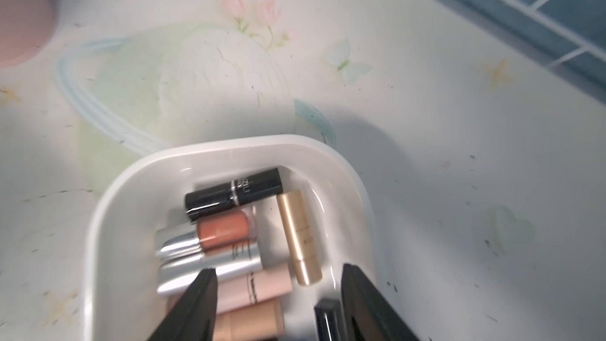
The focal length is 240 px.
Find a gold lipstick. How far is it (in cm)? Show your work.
Pixel: (299, 237)
Edge pixels: (286, 241), (311, 235)
Apparent span = √((311 - 286)² + (241 - 235)²) = 26 px
Physical span ≈ 2.0 cm
Depth = focal length · physical span / apparent span = 240 · 2.0 / 26 = 18.5 cm
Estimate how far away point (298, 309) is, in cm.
18.8
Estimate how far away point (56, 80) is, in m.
0.233
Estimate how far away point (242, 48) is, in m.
0.244
